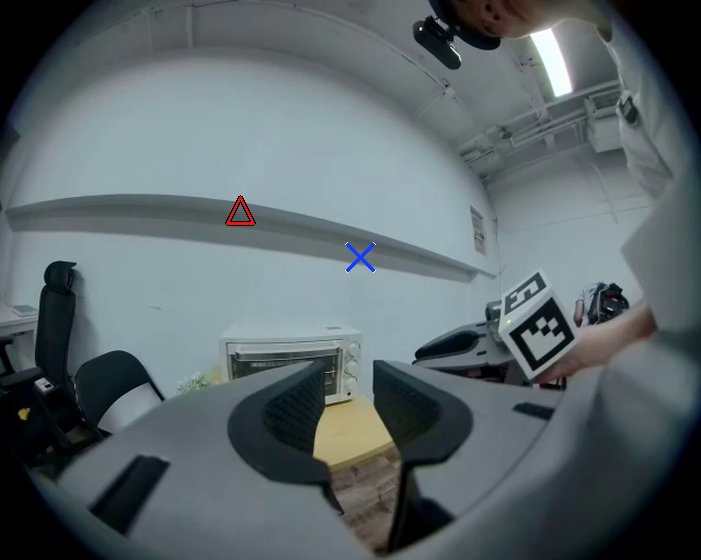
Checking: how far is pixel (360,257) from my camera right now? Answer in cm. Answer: 107.1 centimeters.
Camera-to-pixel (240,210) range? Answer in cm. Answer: 67.8 centimeters.
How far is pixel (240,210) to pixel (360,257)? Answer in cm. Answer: 74.1 centimeters.
